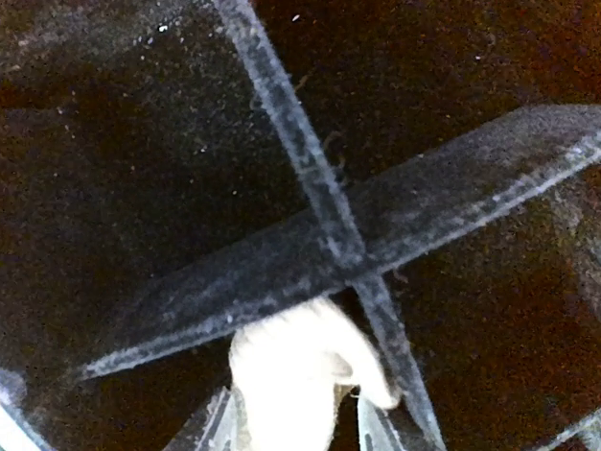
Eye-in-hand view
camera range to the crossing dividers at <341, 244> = 0.052 m.
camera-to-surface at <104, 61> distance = 0.094 m.
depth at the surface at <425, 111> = 0.094 m.
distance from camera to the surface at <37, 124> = 0.086 m.
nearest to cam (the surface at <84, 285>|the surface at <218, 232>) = The surface at <84, 285>.
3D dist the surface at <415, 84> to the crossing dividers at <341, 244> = 0.068 m.
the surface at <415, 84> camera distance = 0.092 m.
